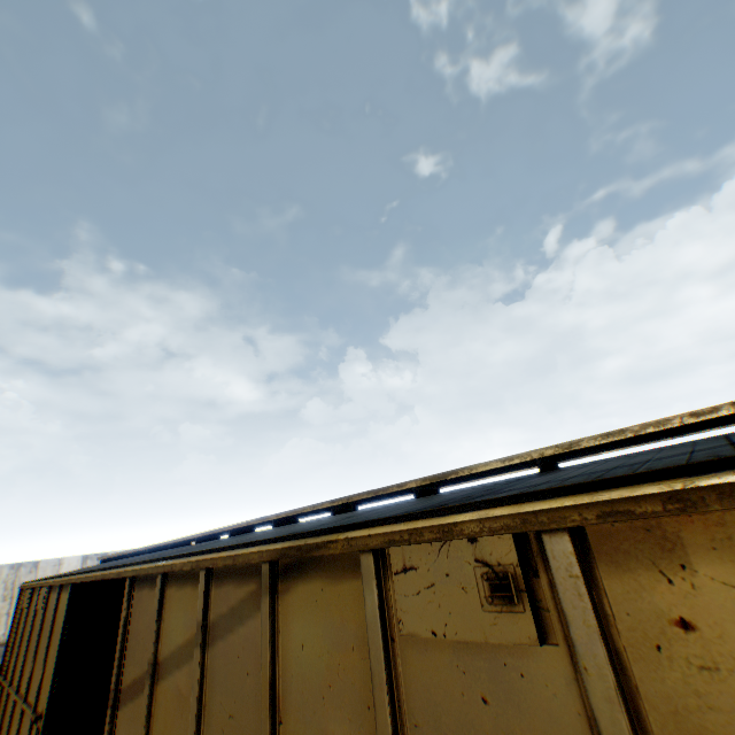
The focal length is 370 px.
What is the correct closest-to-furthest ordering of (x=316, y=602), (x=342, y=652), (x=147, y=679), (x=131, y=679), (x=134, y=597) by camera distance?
(x=342, y=652) < (x=316, y=602) < (x=147, y=679) < (x=131, y=679) < (x=134, y=597)

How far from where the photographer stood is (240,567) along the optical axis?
2479 millimetres

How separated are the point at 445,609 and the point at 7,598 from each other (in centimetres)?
2244

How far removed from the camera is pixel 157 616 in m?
3.09

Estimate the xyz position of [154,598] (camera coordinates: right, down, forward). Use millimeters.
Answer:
(-1928, 2094, 3326)

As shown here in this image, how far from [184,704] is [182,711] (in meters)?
0.05

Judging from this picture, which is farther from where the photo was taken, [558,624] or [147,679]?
[147,679]

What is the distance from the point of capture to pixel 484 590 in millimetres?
1301

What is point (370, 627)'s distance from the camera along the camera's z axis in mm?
1589

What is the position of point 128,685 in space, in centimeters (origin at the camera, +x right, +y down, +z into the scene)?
(-214, 284, 329)

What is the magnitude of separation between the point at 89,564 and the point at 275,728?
17.5m

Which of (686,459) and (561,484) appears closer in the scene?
(686,459)

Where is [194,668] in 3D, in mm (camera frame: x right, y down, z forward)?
(-1171, 2043, 2490)

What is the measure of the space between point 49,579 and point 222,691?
6.45 meters

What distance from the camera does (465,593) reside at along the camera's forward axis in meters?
1.34

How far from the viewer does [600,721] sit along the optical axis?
1003 mm

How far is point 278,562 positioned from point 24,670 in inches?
309

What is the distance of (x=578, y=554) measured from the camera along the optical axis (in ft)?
3.78

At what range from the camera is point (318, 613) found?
1885mm

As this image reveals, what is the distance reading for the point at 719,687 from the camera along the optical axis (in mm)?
902

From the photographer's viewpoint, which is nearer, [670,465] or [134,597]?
[670,465]

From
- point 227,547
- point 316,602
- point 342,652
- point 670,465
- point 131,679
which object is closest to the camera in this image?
point 670,465

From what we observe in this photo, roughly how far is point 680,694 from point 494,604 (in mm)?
488
